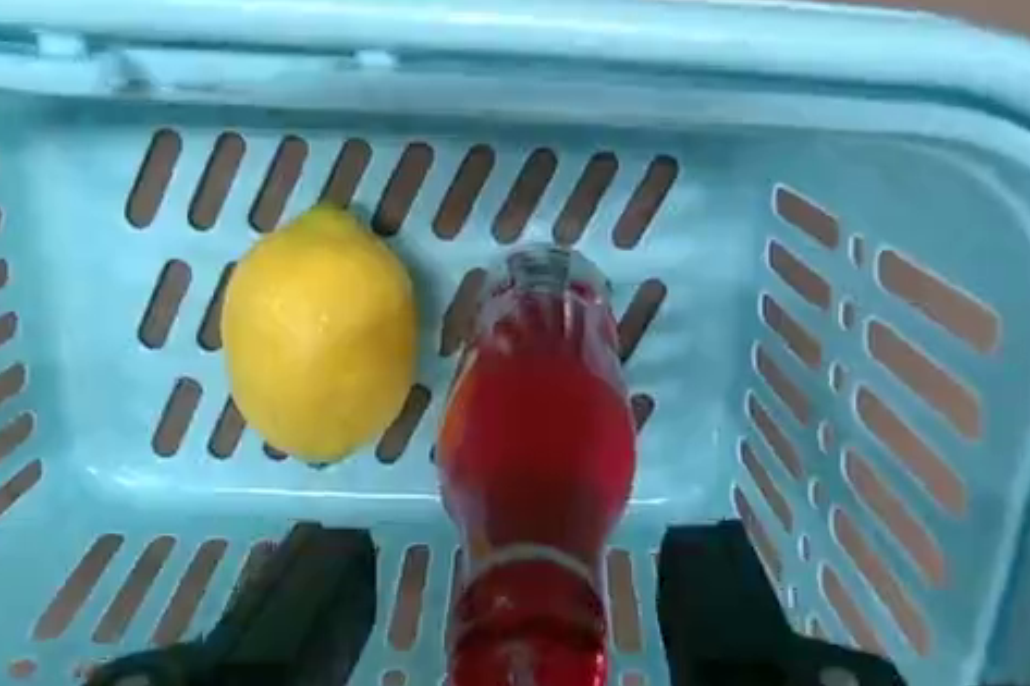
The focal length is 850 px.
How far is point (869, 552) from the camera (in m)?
0.223
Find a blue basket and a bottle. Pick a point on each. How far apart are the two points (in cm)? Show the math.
Blue basket: at (909, 260), depth ≈ 20.0 cm
Bottle: at (536, 438), depth ≈ 19.1 cm
Offset across the image ≈ 9.7 cm
Depth offset = 20.0 − 19.1 = 0.9 cm
Distance = √(offset across the image² + depth offset²) = √(9.7² + 0.9²) = 9.7 cm
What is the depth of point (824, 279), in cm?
24.9
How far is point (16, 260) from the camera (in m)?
0.285
